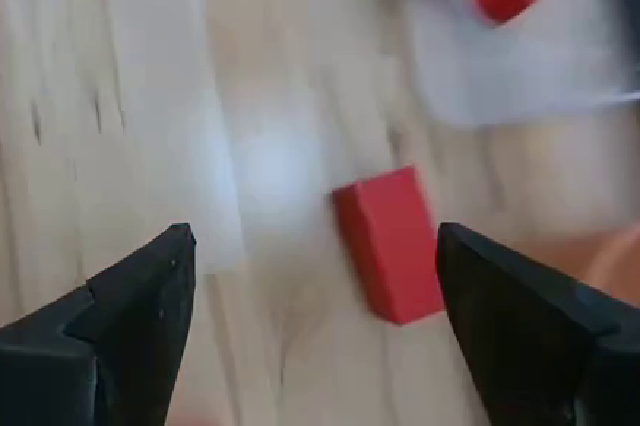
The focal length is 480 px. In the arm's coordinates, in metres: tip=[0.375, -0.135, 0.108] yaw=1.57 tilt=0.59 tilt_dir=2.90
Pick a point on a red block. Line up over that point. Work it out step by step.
Red block: at (380, 206)
Going straight down, the gripper lands at: (254, 258)
Offset right in the picture ≈ 0.048 m
Offset up in the picture ≈ 0.020 m
Picture right, in the arm's axes = (cos(yaw), sin(yaw)) = (cos(1.57), sin(1.57)) = (0.001, 1.000)
Picture up, in the arm's axes = (-sin(yaw), cos(yaw)) = (-1.000, 0.001)
Move = offset right × picture right + offset up × picture up = 0.048 × (0.001, 1.000) + 0.020 × (-1.000, 0.001) = (-0.020, 0.048) m
Goal = tip + move = (0.375, -0.135) + (-0.020, 0.048) = (0.355, -0.087) m
Distance to move = √((-0.020)² + 0.048²) = 0.052 m
Lined up before the move (within 0.02 m)? 0.052 ≥ 0.02, so no
